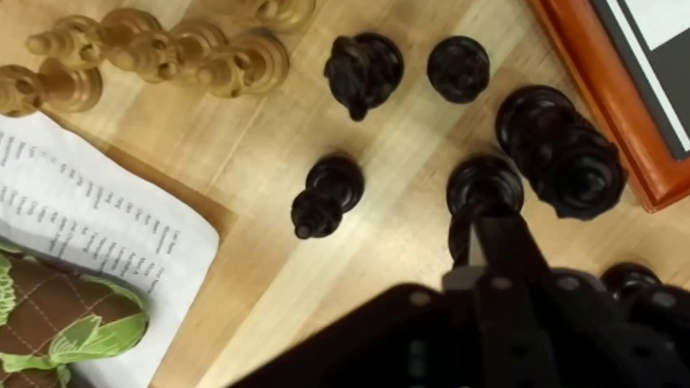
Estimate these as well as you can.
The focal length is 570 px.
the bench at pixel column 276, row 257 z distance from camera: 12 inches
line length the spot at column 364, row 249 to the chessboard at pixel column 610, row 88: 5 inches
point-to-point distance the spot at column 78, row 64–the bench at pixel column 276, row 257: 5 inches
farther from camera (the spot at column 127, row 137 vs the chessboard at pixel column 610, row 88): The spot at column 127, row 137
the spot at column 91, row 64 depth (from camera): 9 inches
